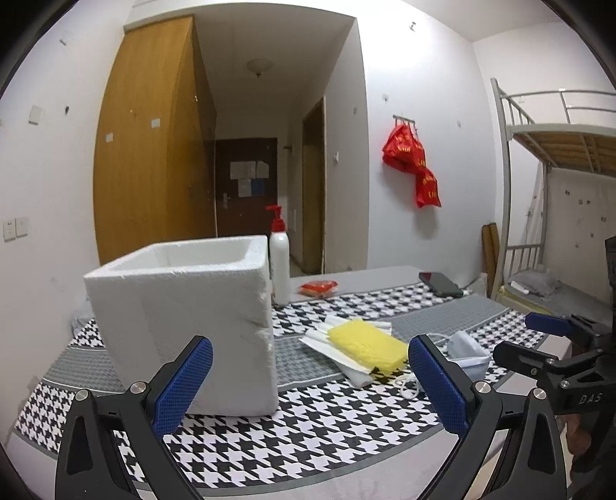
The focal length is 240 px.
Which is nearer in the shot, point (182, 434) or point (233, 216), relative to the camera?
point (182, 434)

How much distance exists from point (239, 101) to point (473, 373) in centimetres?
404.4

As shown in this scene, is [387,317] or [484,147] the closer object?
[387,317]

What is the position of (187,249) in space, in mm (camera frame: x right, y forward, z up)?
(-173, 303, 26)

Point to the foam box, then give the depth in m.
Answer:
(181, 330), 0.169 m

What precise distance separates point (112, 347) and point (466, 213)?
90.80 inches

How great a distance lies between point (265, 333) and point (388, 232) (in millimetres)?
1514

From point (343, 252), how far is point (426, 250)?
0.668m

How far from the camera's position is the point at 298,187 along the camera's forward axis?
10.200 feet

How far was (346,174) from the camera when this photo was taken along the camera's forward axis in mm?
1736

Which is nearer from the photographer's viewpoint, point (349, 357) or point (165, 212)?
point (349, 357)

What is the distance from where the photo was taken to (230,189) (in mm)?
3607

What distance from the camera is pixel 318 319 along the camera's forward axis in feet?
1.395

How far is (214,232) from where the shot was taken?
3496mm

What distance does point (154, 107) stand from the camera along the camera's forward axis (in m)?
1.004

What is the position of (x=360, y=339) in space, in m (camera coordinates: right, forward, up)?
(0.069, 0.309, -0.098)

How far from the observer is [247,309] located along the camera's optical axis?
0.574ft

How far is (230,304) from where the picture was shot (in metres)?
0.171
